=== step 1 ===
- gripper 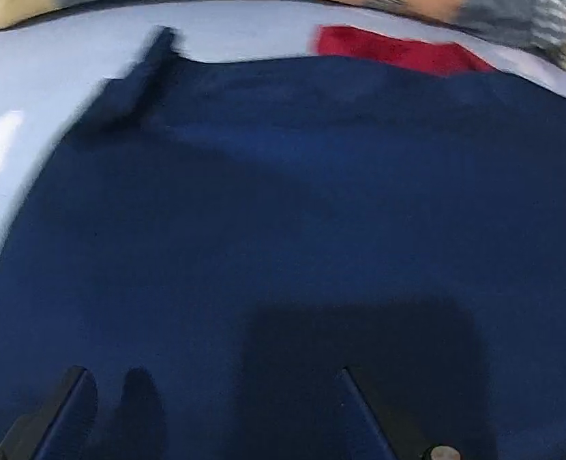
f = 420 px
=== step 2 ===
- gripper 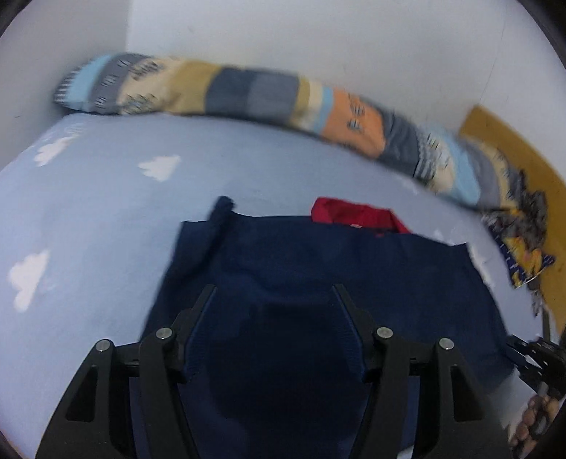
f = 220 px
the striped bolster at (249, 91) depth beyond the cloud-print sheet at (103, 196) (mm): 176
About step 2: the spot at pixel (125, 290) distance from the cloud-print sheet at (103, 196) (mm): 177
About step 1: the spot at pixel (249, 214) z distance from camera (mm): 185
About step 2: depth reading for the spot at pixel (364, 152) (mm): 537
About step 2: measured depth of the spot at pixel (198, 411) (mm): 138
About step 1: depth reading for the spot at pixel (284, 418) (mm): 127
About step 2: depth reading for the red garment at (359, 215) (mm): 343
